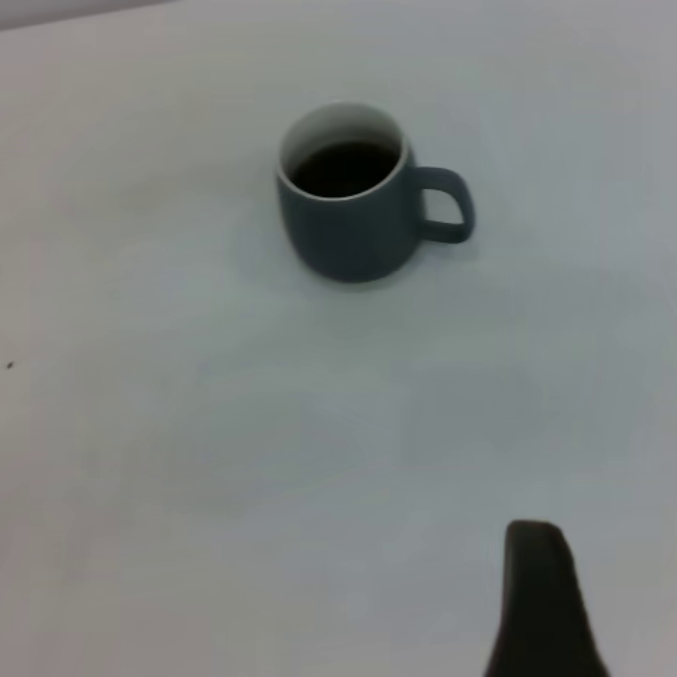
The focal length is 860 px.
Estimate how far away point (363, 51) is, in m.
0.680
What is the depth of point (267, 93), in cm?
66.4
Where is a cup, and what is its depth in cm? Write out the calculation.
Position in the image: (349, 219)
Edges: (330, 105), (402, 266)
Size in the image = √((402 - 330)² + (266 - 105)²) = 176 px
Physical size ≈ 11.3 cm
Depth = focal length × physical size / size in the image = 860 × 11.3 / 176 = 55.2 cm
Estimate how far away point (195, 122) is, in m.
0.654
